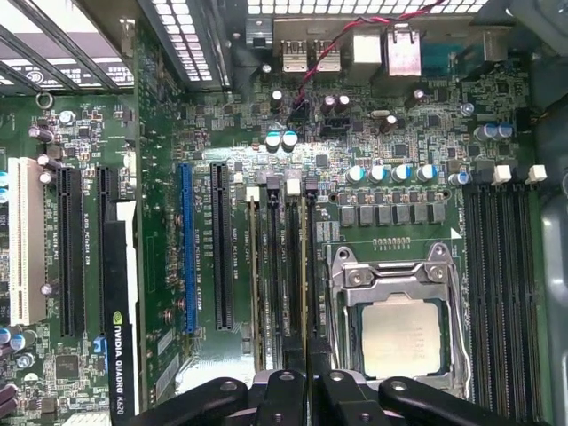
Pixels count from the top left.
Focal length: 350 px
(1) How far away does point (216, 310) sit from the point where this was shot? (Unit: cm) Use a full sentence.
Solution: The estimated depth of point (216, 310) from the camera is 19.3 cm.
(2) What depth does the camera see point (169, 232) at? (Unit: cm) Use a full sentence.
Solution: Seen from the camera, point (169, 232) lies at a depth of 15.7 cm.
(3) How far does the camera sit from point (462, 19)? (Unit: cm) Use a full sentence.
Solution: Point (462, 19) has a depth from the camera of 17.3 cm.
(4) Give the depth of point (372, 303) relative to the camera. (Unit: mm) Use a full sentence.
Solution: The range from the camera to point (372, 303) is 194 mm.
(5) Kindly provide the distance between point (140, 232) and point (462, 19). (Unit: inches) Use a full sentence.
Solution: The 3D distance between point (140, 232) and point (462, 19) comes to 7.1 in.
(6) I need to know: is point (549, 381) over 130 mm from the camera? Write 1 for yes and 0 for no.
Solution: 1
